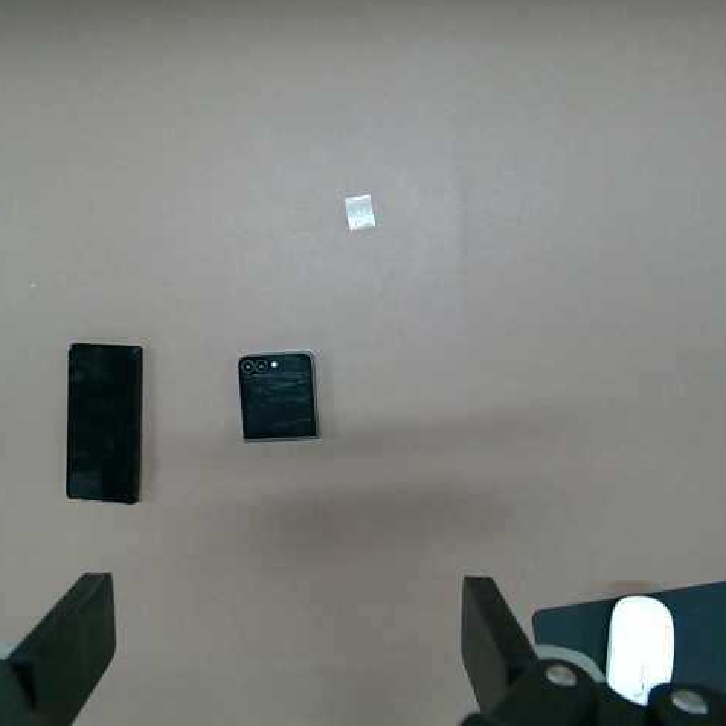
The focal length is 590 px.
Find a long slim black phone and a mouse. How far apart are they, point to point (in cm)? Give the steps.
Long slim black phone: at (102, 371), depth ~ 57.6 cm
Mouse: at (642, 623), depth ~ 55.5 cm
Difference in the image plane ~ 57.0 cm
Depth difference = 57.6 - 55.5 = 2.1 cm
Distance = sqrt(difference in the image plane**2 + depth difference**2) = sqrt(57.0**2 + 2.1**2) = 57.0 cm
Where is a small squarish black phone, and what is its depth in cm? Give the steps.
Location: (276, 379)
Edges: (275, 352), (281, 439)
Apparent size = sqrt((281 - 275)**2 + (439 - 352)**2) = 87 px
Physical size ~ 8.4 cm
Distance = focal length * physical size / apparent size = 590 * 8.4 / 87 = 57.0 cm
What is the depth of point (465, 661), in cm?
14.5
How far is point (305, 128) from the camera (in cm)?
54.3
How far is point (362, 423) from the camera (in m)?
0.57
